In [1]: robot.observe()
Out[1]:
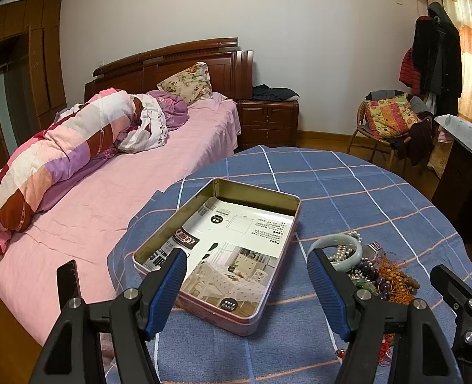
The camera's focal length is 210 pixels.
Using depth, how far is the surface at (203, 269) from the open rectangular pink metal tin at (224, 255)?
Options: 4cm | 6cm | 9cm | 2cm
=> 4cm
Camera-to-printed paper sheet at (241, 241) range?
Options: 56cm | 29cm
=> 29cm
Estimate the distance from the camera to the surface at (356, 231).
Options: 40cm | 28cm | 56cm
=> 28cm
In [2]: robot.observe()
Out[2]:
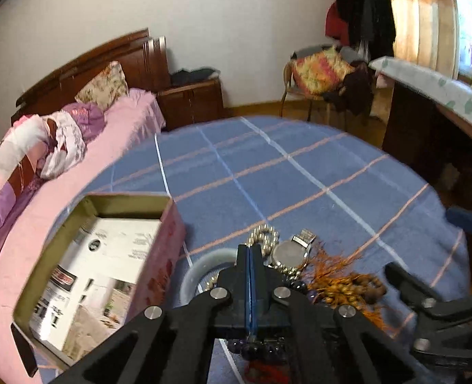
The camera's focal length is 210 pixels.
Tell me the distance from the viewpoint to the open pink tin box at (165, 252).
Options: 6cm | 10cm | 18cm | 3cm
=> 18cm
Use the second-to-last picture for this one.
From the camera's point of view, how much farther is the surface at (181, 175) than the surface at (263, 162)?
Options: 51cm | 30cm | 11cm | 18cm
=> 30cm
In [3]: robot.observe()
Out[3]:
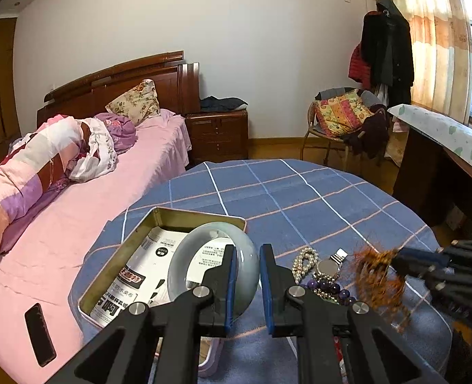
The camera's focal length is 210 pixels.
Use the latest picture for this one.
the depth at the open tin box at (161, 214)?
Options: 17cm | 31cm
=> 31cm
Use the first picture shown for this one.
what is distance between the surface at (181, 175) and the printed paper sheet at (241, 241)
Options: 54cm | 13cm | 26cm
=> 54cm
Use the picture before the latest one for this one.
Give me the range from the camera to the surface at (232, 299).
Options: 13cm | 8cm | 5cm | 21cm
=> 8cm
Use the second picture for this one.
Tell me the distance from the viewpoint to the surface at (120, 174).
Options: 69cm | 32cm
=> 32cm
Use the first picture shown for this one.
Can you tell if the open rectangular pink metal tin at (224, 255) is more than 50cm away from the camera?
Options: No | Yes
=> No
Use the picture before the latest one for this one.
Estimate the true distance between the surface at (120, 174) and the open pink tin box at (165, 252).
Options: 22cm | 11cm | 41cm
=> 22cm
